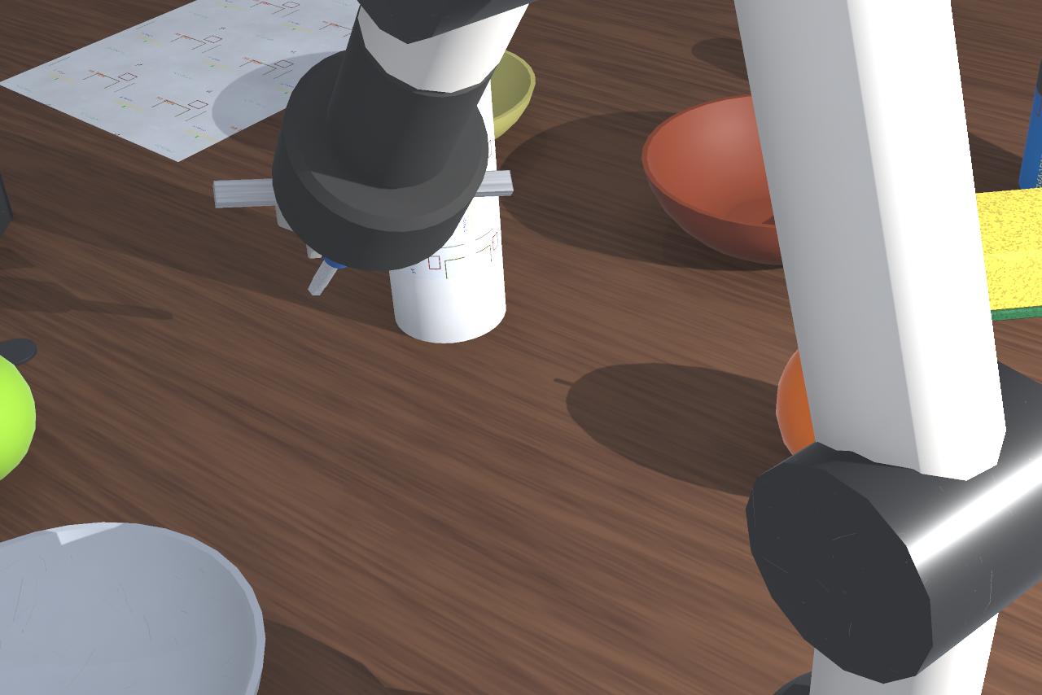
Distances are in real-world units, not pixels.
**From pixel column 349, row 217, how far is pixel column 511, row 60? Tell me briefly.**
Around 42 centimeters.

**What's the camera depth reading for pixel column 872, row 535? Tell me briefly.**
36 centimeters from the camera.

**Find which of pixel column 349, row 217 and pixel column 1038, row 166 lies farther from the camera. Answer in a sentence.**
I think pixel column 1038, row 166.

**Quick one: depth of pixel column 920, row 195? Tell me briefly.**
About 34 centimeters from the camera.

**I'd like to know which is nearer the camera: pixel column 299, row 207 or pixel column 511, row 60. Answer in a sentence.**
Pixel column 299, row 207 is closer.

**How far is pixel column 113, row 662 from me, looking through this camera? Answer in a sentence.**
The depth is 55 centimeters.

